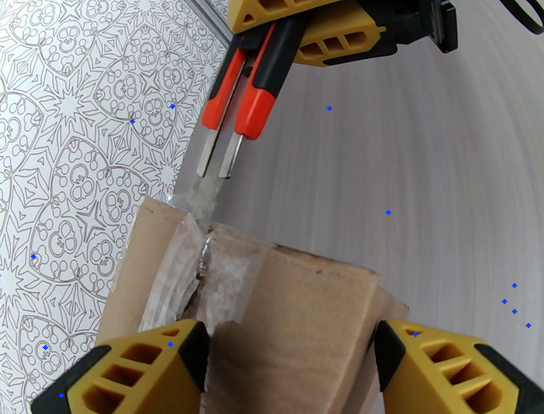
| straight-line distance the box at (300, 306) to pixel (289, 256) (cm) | 1.7 |
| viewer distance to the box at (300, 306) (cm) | 8.5 |
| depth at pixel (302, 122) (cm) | 34.5 |
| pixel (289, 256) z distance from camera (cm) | 9.3 |
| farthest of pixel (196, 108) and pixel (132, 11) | pixel (196, 108) |
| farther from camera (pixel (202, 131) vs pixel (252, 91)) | pixel (202, 131) |
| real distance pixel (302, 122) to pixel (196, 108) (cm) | 26.2 |
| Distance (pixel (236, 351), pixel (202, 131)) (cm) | 41.1 |
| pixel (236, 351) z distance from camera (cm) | 8.7 |
